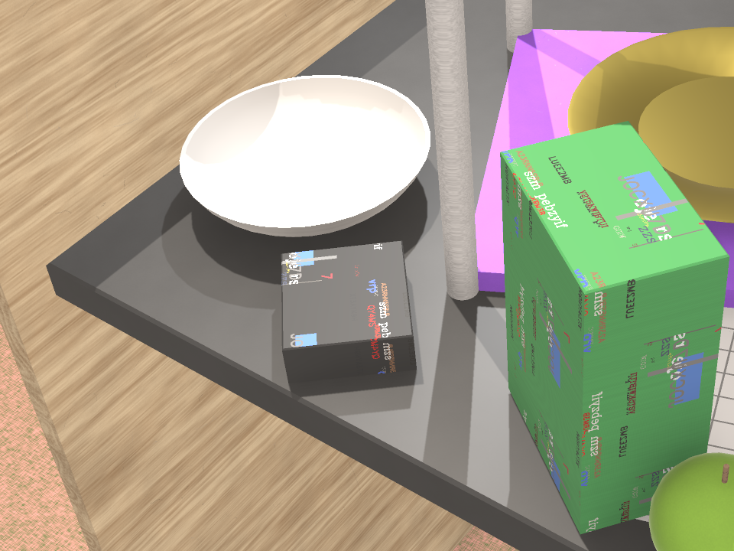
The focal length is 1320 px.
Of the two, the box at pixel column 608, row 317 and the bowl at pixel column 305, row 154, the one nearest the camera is the box.
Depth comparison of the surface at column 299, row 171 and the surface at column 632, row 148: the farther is the surface at column 299, row 171.
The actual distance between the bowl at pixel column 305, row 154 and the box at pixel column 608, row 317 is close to 14.7 inches.
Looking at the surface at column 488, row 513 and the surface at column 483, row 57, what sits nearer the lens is the surface at column 488, row 513.
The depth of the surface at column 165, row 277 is 31.3 inches.
